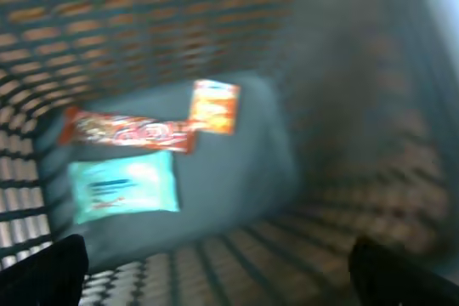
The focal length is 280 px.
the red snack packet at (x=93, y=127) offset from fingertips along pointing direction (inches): 11.6
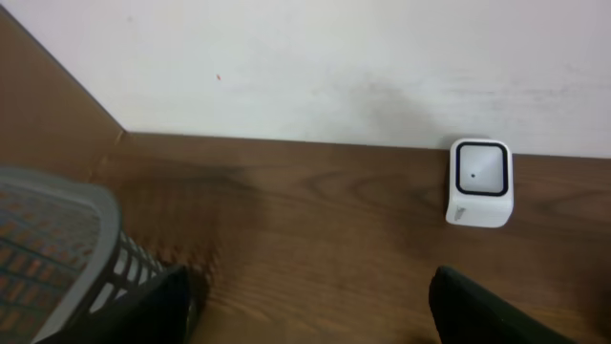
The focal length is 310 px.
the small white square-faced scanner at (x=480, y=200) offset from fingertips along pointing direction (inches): 12.7
